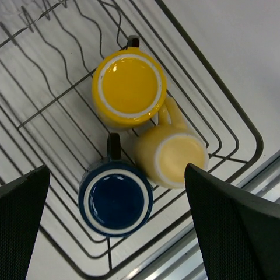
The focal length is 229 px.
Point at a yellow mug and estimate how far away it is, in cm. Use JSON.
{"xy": [129, 87], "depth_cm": 24.8}
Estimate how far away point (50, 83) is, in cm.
34.7
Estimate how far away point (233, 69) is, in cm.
36.5
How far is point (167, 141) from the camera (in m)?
0.230
